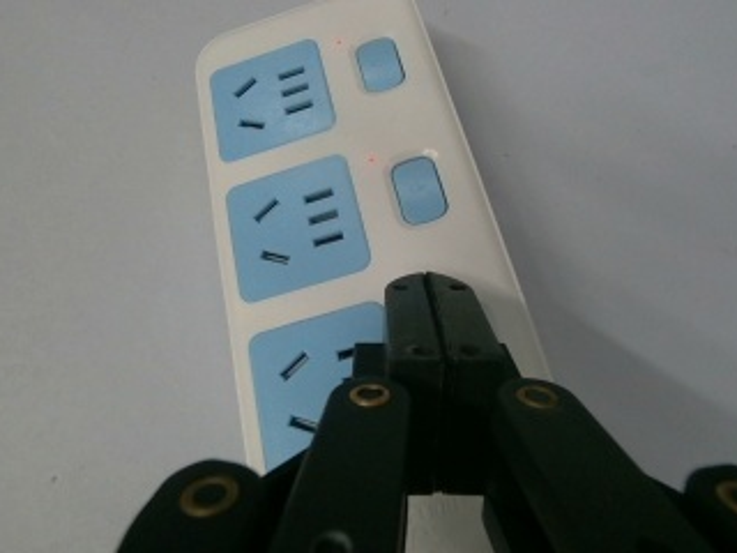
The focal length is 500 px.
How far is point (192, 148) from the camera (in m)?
0.176
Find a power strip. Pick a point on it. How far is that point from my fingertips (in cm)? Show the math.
Where the fingertips would meet: at (411, 314), depth: about 11.2 cm
Power strip: at (351, 206), depth: about 12.7 cm
Ahead = object depth - fingertip depth = 12.7 - 11.2 = 1.5 cm
Right of the fingertips: about -1.4 cm
Down from the fingertips: about -2.6 cm
Total distance = sqrt(ahead^2 + right^2 + down^2) = sqrt(1.5^2 + (-1.4)^2 + (-2.6)^2) = 3.3 cm
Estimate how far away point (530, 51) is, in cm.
16.5
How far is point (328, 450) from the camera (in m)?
0.058
